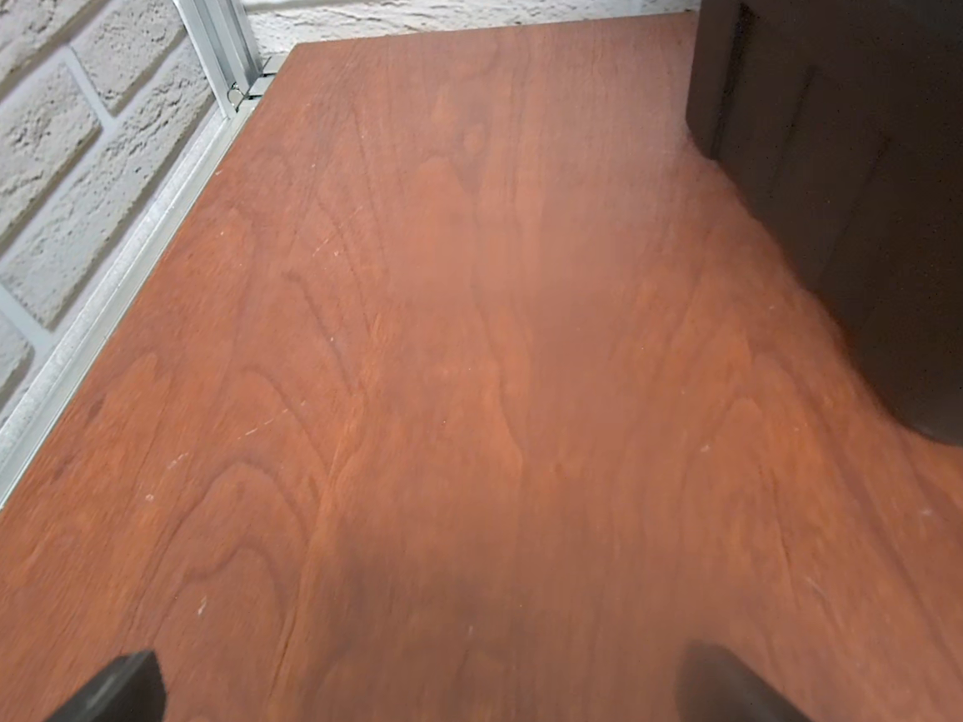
### Tell me the sideways distance I'd have to cover to line up with the black toolbox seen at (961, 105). I need it in m.
0.121 m right

### In the tool frame, what's the up-or-down component of the offset to the black toolbox from the tool axis in m?
0.077 m up

### Ignoring left-right and up-down, how far ahead of the fingers along the tool axis is the black toolbox in m?
0.073 m

